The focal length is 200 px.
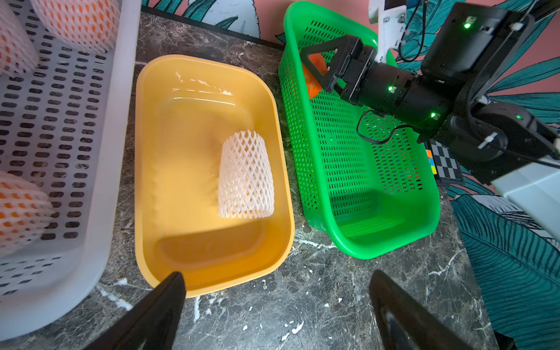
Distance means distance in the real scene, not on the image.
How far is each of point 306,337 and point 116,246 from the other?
10.64 inches

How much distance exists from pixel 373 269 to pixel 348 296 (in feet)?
0.253

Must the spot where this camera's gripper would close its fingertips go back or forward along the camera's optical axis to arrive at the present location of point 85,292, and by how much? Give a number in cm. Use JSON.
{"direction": "forward", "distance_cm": 2.6}

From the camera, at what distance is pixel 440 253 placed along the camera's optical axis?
0.476 meters

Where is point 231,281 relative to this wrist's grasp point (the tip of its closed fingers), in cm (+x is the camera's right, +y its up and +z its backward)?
(-4.3, -5.3, -9.9)

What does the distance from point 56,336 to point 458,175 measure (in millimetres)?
799

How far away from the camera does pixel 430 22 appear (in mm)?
471

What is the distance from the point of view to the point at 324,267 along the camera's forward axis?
1.059 ft

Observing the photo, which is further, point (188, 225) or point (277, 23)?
point (277, 23)

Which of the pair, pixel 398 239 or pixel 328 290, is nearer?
pixel 398 239

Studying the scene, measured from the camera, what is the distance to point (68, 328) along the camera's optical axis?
18.4cm

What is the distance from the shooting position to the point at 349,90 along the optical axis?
0.264 m

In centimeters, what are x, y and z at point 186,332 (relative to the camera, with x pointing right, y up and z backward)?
(-10.0, -17.2, -22.2)

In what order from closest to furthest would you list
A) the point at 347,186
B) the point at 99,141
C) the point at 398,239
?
the point at 99,141
the point at 398,239
the point at 347,186

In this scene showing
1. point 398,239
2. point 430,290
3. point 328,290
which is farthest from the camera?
point 430,290

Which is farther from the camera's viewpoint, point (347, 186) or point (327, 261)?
point (347, 186)

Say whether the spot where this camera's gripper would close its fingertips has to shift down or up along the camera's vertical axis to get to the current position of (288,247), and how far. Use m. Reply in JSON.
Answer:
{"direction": "down", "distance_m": 0.035}

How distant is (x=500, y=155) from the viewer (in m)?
0.197

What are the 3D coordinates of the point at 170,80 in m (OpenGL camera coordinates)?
(-0.132, 0.105, -0.247)

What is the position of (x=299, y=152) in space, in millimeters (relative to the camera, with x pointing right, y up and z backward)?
(39, 25, -311)

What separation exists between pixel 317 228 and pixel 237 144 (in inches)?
7.02

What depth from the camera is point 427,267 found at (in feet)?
1.442

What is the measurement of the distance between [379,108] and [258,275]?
0.258 m

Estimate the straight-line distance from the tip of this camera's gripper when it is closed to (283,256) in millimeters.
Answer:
136

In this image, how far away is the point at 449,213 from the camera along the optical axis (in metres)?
0.541

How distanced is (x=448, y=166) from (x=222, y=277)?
2.048 feet

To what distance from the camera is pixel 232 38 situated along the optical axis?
0.356 m
